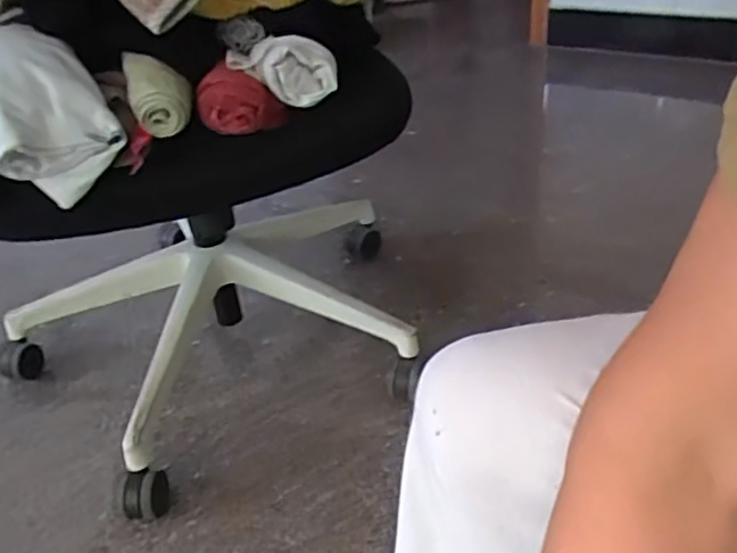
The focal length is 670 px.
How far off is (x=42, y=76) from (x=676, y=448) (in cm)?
62.2

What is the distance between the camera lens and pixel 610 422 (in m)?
0.252

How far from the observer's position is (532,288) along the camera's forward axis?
127.7 centimetres

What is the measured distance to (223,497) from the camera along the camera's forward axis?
89.0 cm

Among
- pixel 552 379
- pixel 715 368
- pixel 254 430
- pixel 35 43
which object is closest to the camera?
pixel 715 368

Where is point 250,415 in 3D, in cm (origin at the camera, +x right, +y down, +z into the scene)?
(-17.7, 20.9, 100.6)

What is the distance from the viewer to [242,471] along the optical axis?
0.922m

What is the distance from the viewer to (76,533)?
864 millimetres

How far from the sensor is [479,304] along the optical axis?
1.223 m

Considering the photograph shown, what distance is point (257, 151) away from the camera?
737mm

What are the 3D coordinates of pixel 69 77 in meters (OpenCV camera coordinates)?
(-0.284, -0.188, 0.636)

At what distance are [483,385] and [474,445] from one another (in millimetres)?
33

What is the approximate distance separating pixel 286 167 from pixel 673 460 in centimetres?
59.7

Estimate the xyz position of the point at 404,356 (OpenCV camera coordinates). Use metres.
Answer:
(0.052, 0.117, 0.974)

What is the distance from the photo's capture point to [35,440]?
0.988 m

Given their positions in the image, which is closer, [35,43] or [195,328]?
[35,43]

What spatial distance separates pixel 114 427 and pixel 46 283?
0.523 m

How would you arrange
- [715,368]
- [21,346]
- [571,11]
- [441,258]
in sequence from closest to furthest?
1. [715,368]
2. [21,346]
3. [441,258]
4. [571,11]

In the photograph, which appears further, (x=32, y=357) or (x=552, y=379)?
(x=32, y=357)

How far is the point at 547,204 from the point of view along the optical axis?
1434 millimetres

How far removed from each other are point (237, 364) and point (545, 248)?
25.75 inches

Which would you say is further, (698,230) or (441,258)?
(441,258)

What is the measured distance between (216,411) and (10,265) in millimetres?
618
